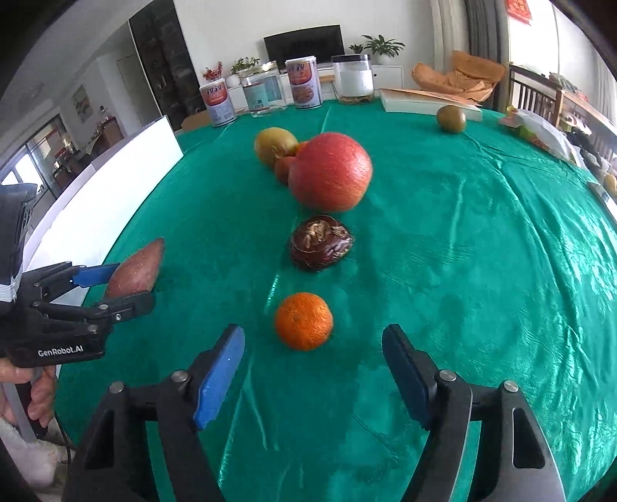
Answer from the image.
Measuring in pixels up from the bottom edge of the photo, is the dark wrinkled fruit @ (320, 243) at a lesser height than the yellow-green fruit @ (273, 147)? Return JSON.
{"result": "yes"}

If the white book and the yellow-green fruit @ (273, 147) swapped places, would the white book end up farther right in the picture? Return JSON.
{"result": "no"}

Of the white book and the big red round fruit @ (330, 172), is the white book the one that isn't nearer the camera? Return JSON.
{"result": "yes"}

If the image centre were the origin and the x-axis pointed right, would the white book's x value be positive or negative? Return JSON.
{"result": "positive"}

A person facing the same way as the camera: which side of the dark wrinkled fruit @ (320, 243) is the lone green fruit @ (450, 119) on for them, left or right? Return JSON.
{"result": "right"}

If the small orange @ (304, 320) were exchanged with the lone green fruit @ (450, 119), would the small orange @ (304, 320) have to travel rightward in the camera's view? Return JSON.
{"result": "yes"}

